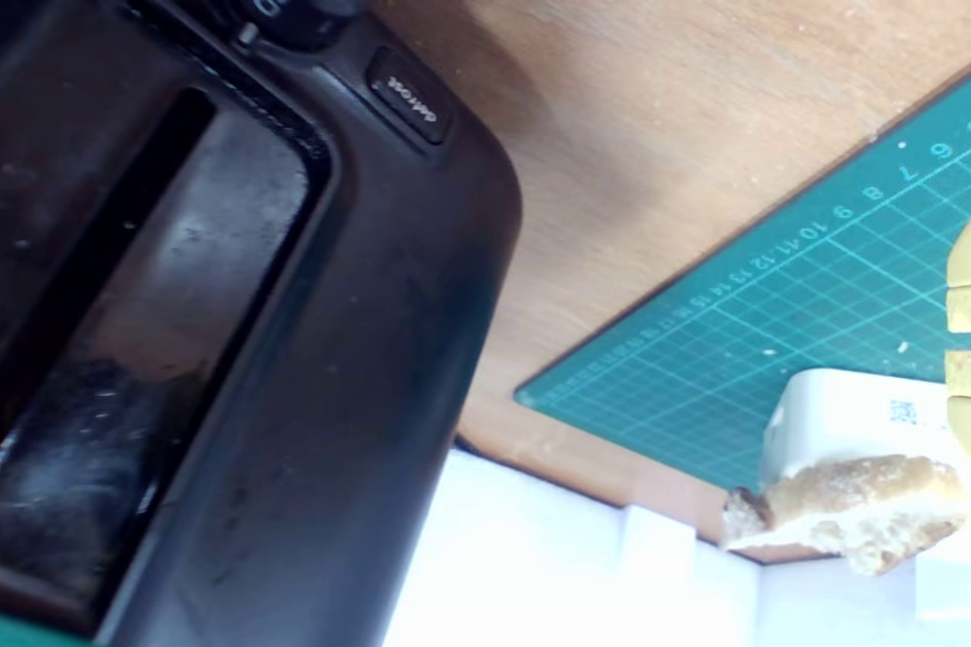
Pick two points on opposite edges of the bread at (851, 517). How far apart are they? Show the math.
Actual span ≈ 12.6 cm
Opposite edges: (725, 530), (967, 507)
Span in the image = √((967 − 725)² + (530 − 507)²) = 243 px
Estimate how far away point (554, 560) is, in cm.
62.3
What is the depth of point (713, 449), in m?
0.52
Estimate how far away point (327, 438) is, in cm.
17.6
